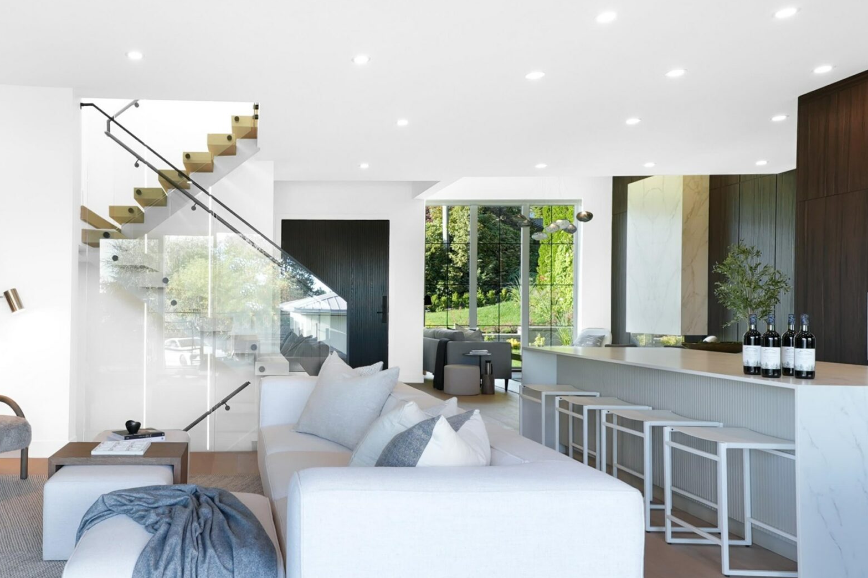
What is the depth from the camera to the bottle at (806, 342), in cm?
296.3
